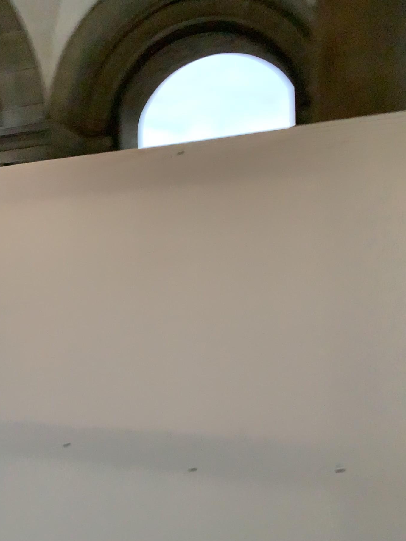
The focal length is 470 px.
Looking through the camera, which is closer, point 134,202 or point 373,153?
point 373,153

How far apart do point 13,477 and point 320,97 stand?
72.9 inches

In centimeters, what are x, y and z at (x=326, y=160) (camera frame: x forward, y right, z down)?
(145, 38, -34)

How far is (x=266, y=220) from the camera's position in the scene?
1511mm

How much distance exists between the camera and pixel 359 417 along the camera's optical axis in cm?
140

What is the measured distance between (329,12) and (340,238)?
878mm

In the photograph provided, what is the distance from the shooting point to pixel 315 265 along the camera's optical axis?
145cm

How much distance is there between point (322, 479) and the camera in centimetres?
144

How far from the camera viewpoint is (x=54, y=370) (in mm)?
1780

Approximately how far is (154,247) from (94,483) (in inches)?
34.6

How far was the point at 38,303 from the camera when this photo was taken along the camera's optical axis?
71.3 inches

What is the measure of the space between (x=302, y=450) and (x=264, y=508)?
0.75 ft

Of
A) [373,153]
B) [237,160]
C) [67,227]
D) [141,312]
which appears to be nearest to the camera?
[373,153]

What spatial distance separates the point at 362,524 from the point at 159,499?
658mm

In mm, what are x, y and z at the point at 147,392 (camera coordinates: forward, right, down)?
(1647, -191, 423)

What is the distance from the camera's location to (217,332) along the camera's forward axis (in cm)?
156

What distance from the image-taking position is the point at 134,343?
5.47ft

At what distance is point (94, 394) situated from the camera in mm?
1721

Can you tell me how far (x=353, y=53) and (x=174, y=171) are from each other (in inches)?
28.4

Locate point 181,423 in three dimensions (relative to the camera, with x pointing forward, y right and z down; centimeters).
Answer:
(160, -7, 52)

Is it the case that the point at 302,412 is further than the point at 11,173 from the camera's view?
No

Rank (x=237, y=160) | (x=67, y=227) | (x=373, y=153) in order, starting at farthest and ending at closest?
(x=67, y=227)
(x=237, y=160)
(x=373, y=153)

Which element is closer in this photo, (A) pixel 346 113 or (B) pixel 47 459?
(A) pixel 346 113
